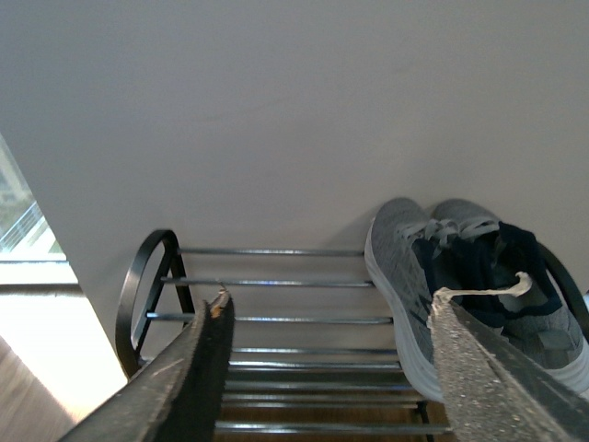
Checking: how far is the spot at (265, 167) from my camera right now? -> roughly 444mm
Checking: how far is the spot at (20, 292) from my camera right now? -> roughly 1074mm
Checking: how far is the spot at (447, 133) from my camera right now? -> roughly 416mm
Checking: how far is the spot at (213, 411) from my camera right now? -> roughly 85mm
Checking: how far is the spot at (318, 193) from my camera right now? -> roughly 465mm
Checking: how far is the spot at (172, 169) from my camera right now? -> roughly 448mm
